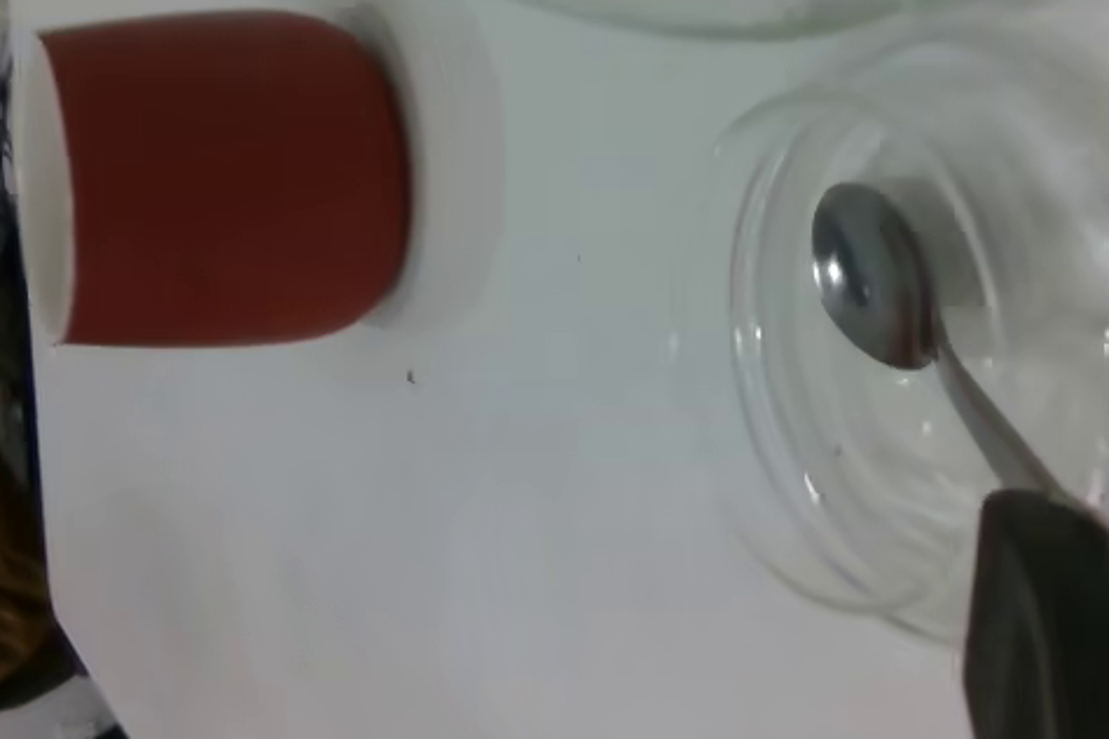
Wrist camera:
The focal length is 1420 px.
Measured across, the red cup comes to 11.0 centimetres.
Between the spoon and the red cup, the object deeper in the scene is the red cup.
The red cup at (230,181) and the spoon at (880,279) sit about 19.2 centimetres from each other.
